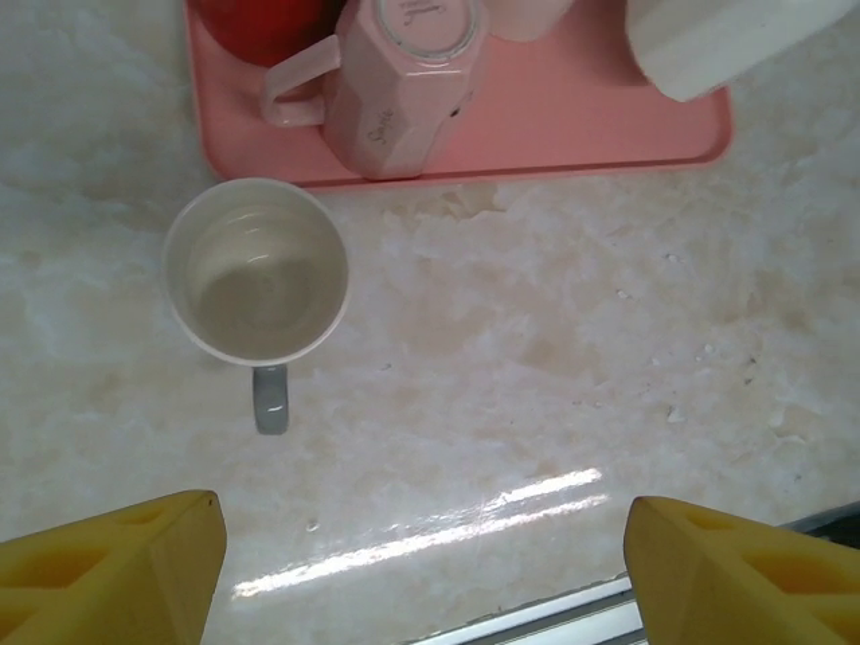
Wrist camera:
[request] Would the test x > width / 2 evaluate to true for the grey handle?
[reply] No.
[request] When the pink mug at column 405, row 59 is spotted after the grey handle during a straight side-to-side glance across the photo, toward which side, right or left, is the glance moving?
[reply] Right.
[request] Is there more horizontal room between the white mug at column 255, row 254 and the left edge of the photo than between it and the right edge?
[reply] No.
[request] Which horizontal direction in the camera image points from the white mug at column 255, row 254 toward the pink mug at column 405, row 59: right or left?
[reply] Right.
